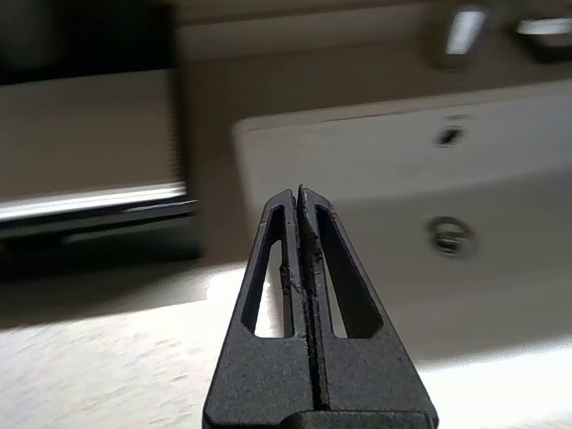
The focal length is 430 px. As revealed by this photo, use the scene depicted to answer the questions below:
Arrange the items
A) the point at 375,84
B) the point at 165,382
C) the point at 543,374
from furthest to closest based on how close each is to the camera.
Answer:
1. the point at 375,84
2. the point at 543,374
3. the point at 165,382

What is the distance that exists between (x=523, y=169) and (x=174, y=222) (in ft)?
1.505

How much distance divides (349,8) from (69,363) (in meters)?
0.465

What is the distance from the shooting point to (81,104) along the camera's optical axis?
0.344 m

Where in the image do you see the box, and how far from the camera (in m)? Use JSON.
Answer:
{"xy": [30, 142], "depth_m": 0.312}

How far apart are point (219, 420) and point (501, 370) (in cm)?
42.6

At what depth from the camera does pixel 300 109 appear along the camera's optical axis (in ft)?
1.506

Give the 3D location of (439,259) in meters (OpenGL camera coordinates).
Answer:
(0.168, -0.050, -0.485)

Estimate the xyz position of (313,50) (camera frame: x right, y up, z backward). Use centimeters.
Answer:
(3.1, 19.4, -51.9)

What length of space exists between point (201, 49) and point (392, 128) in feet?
0.796

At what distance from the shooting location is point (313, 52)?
1.696 feet

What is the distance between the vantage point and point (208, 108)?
0.450 meters

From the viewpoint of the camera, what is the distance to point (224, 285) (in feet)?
1.035

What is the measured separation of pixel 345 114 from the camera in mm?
459

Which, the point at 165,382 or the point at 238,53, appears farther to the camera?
the point at 238,53

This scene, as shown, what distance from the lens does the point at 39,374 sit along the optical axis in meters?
0.269

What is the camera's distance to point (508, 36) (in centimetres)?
54.5

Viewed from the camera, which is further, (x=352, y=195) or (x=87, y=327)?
(x=352, y=195)
